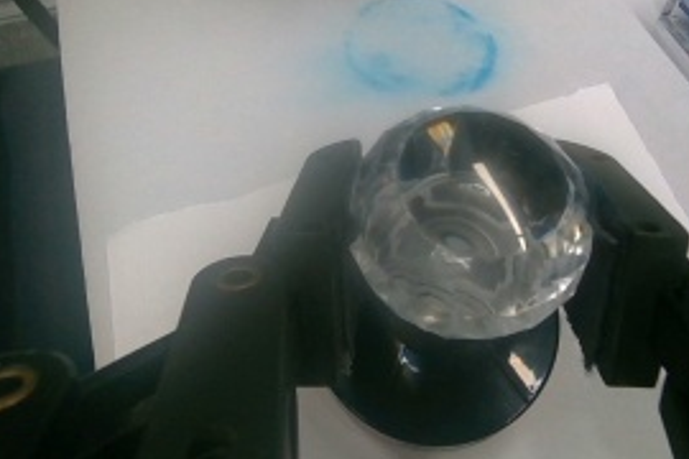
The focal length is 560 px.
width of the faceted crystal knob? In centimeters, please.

3.5

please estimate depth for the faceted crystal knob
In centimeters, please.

8.6

